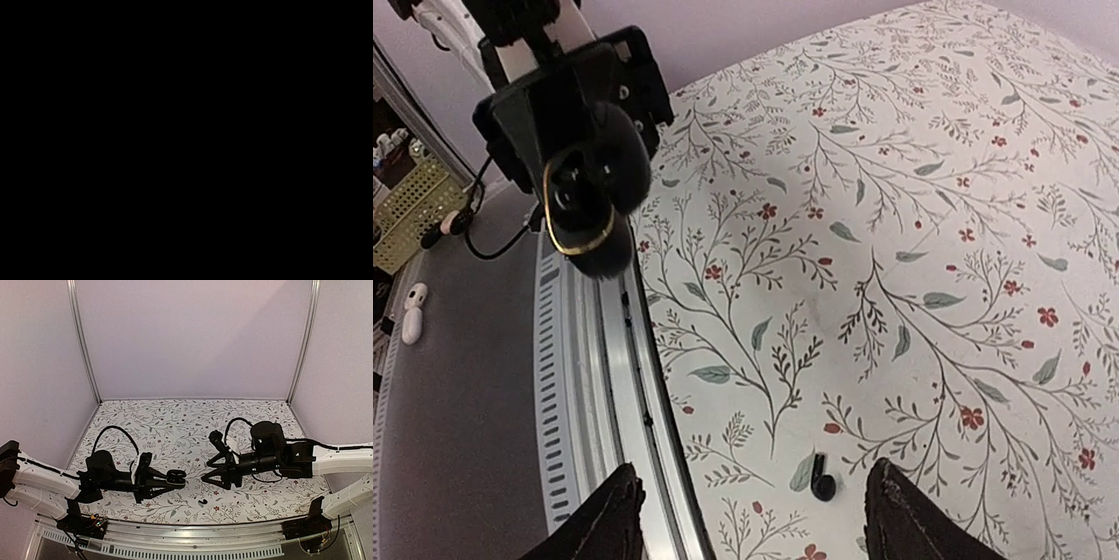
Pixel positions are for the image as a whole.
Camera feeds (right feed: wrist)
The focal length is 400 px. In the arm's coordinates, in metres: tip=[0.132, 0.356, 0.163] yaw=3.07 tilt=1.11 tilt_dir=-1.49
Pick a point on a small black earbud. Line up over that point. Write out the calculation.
Small black earbud: pixel (825, 485)
Going straight down, the gripper lands at: (827, 508)
Gap right in the image ~ 0.000 m
Gap up in the image ~ 0.014 m
Image right, in the arm's axes = (cos(yaw), sin(yaw)) = (cos(3.07), sin(3.07)) = (-0.997, 0.072)
Image up, in the arm's axes = (-sin(yaw), cos(yaw)) = (-0.072, -0.997)
Move = gap right * image right + gap up * image up = 0.000 * (-0.997, 0.072) + 0.014 * (-0.072, -0.997) = (-0.001, -0.014) m
New position = tip + move = (0.132, 0.356) + (-0.001, -0.014) = (0.131, 0.342) m
Length of the move = sqrt((-0.001)**2 + (-0.014)**2) = 0.014 m
Already lined up (within 0.02 m)? 0.014 < 0.02, so yes
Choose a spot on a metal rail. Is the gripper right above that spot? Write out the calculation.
Metal rail: pixel (596, 386)
Going straight down, the gripper lands at: (827, 508)
Gap right in the image ~ -0.182 m
Gap up in the image ~ 0.102 m
Image right, in the arm's axes = (cos(yaw), sin(yaw)) = (cos(3.07), sin(3.07)) = (-0.997, 0.072)
Image up, in the arm's axes = (-sin(yaw), cos(yaw)) = (-0.072, -0.997)
Move = gap right * image right + gap up * image up = -0.182 * (-0.997, 0.072) + 0.102 * (-0.072, -0.997) = (0.174, -0.115) m
New position = tip + move = (0.132, 0.356) + (0.174, -0.115) = (0.306, 0.241) m
Length of the move = sqrt(0.174**2 + (-0.115)**2) = 0.209 m
Lined up (within 0.02 m)? 0.209 >= 0.02, so no
